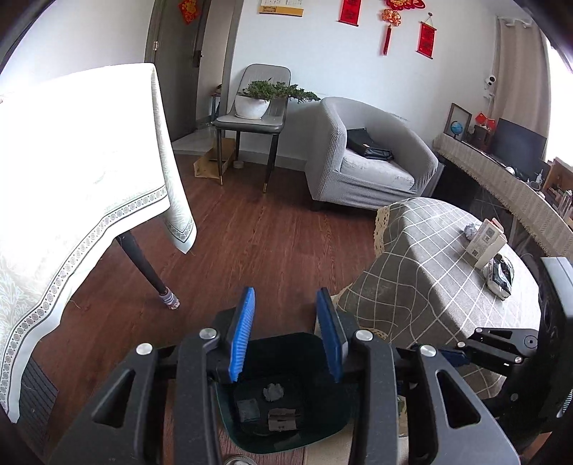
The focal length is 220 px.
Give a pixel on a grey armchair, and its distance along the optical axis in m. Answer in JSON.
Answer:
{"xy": [368, 161], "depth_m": 1.099}

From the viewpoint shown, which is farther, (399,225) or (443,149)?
(443,149)

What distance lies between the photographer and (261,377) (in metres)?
0.530

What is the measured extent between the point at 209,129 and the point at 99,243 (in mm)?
2654

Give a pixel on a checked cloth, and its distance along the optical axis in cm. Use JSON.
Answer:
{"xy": [422, 258], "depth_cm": 25.9}

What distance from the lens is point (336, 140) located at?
93.8 cm

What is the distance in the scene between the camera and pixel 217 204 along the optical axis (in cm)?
120.1

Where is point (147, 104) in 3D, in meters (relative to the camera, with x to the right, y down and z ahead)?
(-0.229, -0.222, 0.264)

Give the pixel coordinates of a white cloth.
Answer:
[90, 179]

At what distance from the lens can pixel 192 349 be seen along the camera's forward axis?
6.6 cm

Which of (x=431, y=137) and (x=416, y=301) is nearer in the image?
(x=416, y=301)

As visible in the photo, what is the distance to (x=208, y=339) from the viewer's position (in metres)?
0.072

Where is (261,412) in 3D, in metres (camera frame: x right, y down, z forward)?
(-0.062, 0.477, 0.456)

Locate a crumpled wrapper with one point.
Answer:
(499,275)

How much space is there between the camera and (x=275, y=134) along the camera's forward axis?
116.4cm

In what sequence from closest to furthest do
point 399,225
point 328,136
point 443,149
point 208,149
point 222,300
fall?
point 399,225 < point 222,300 < point 328,136 < point 443,149 < point 208,149

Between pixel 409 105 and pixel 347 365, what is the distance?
186.6 centimetres

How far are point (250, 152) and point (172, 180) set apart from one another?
1.385 meters

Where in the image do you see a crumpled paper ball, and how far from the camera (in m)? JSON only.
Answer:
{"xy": [472, 230], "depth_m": 0.312}

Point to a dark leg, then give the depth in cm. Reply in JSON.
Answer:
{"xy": [147, 265], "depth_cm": 51.8}

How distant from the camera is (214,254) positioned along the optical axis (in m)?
0.911

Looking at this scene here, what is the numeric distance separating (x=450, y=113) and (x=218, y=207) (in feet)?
6.321

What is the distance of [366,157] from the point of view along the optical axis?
1.167 metres
